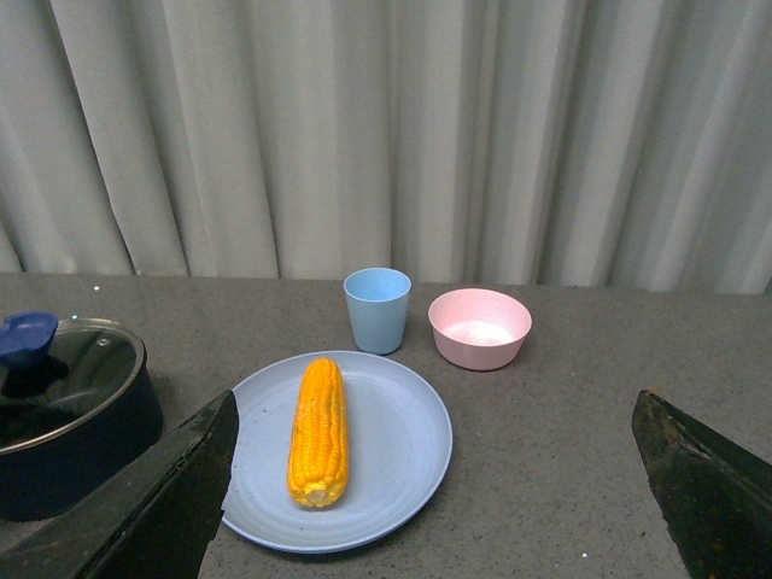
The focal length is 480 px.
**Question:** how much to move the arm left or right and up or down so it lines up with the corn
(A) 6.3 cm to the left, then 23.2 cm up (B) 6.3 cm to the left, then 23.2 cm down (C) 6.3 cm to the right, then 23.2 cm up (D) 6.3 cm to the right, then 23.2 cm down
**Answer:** B

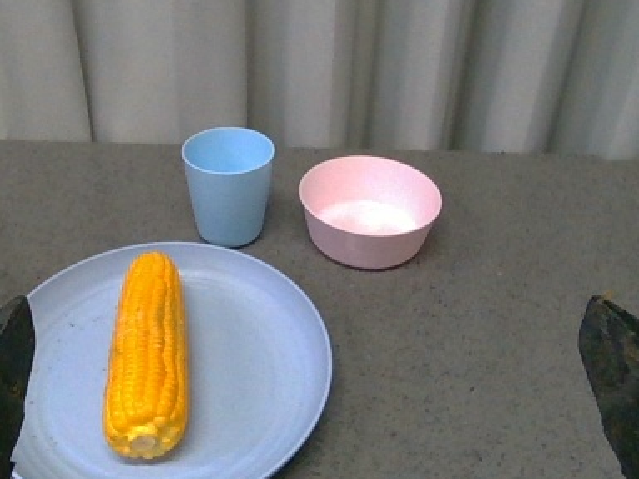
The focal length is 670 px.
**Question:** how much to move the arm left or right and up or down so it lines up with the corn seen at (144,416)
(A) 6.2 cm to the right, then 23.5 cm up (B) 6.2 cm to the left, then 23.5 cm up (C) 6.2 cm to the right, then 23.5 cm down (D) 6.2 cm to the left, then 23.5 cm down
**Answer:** D

